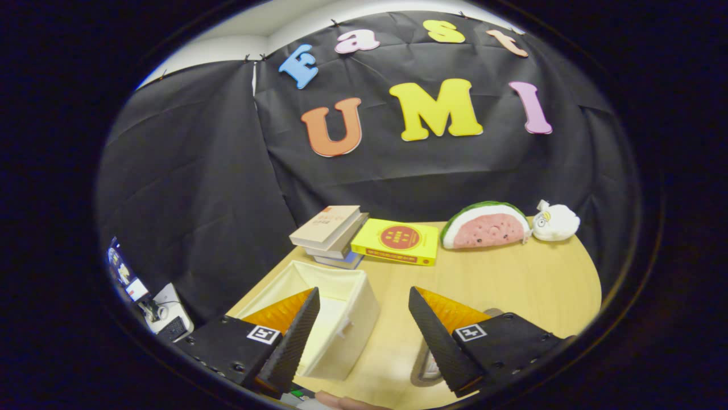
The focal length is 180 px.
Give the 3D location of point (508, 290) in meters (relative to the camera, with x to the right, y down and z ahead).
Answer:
(0.358, 0.241, 0.317)

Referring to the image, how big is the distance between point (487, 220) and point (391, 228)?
0.33m

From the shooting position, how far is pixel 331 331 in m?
0.20

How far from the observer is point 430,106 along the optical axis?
0.64m

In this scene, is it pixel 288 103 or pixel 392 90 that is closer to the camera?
pixel 392 90

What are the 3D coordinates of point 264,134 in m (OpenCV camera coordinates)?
(-0.674, -0.544, 0.941)

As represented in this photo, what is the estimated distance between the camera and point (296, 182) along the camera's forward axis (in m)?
1.02

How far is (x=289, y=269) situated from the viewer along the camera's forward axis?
0.37 meters

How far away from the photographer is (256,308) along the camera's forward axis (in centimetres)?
25.9

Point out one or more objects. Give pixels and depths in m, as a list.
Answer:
- wooden tabletop (511, 285): 0.328 m
- cream fabric storage box (341, 319): 0.221 m

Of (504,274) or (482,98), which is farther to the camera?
(482,98)

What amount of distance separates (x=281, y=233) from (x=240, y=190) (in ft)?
1.33

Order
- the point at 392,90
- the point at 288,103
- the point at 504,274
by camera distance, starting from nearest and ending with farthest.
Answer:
the point at 504,274, the point at 392,90, the point at 288,103

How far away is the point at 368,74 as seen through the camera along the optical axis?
65.5cm

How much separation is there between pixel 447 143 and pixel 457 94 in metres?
0.28

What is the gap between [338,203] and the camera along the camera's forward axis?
977 mm

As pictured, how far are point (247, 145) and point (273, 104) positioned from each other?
1.123 feet

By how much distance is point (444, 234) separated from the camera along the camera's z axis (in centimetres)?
56.2
